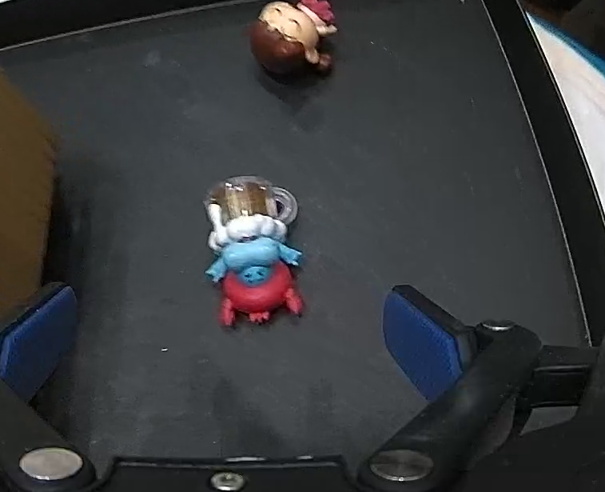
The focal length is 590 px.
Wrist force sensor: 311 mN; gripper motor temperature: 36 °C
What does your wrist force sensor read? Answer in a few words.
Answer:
311 mN
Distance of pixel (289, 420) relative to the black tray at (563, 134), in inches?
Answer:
6.3
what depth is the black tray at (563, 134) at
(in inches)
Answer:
9.2
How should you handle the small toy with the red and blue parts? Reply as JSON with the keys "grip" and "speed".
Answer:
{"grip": "gentle, around the middle of the body", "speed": "slow"}
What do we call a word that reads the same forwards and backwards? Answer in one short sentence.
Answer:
Such a word is called a palindrome.
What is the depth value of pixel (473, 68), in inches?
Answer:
10.8
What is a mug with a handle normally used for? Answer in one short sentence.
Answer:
It is normally used for holding a drink.
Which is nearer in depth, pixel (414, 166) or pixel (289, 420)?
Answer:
pixel (289, 420)
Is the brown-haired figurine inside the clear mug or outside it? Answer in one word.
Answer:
Outside
